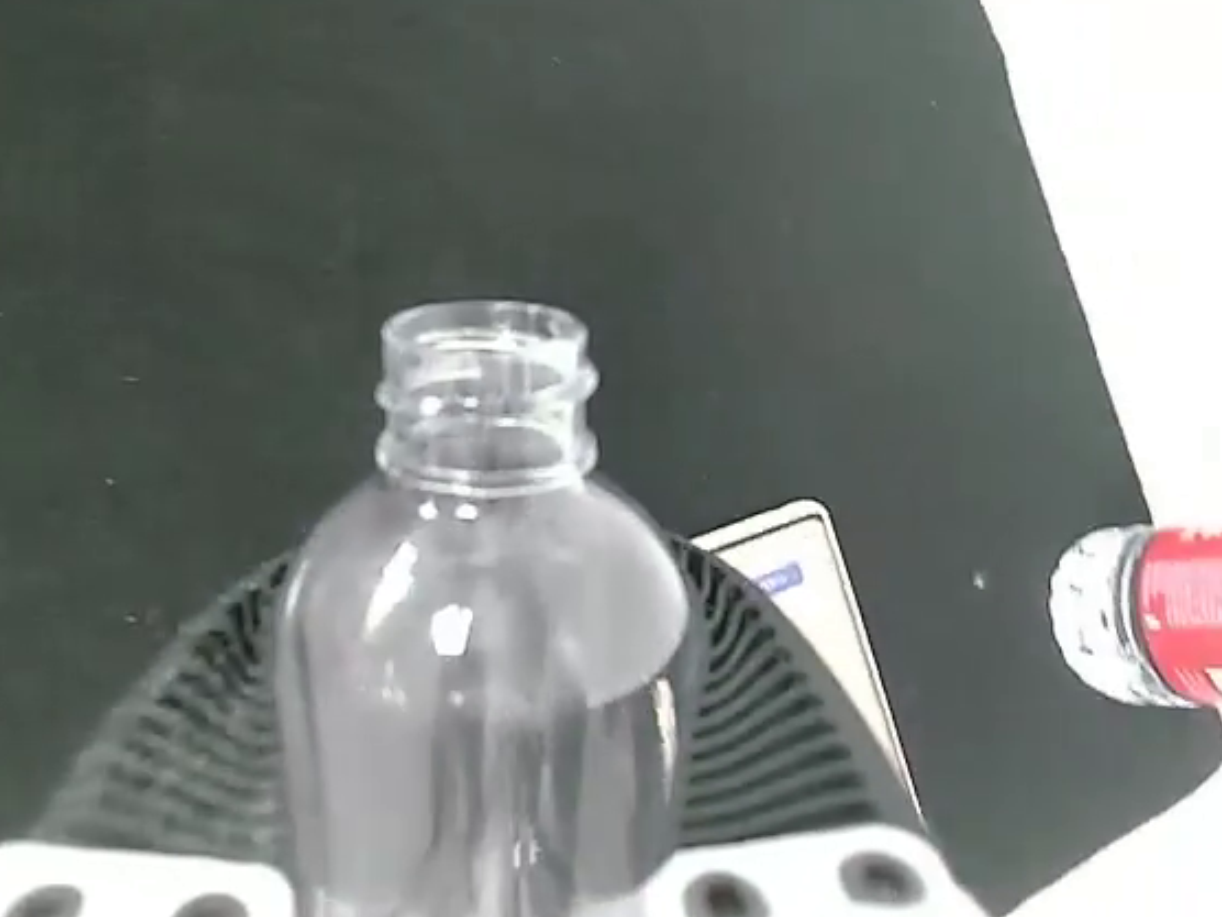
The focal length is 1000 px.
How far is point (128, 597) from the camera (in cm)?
23.5
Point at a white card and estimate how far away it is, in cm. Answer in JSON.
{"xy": [823, 608], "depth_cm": 31.2}
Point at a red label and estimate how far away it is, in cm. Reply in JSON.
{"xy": [1212, 616], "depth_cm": 34.0}
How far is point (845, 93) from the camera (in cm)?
36.3
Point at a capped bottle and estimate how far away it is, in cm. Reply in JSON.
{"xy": [1100, 616], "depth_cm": 36.3}
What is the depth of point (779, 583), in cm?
30.6
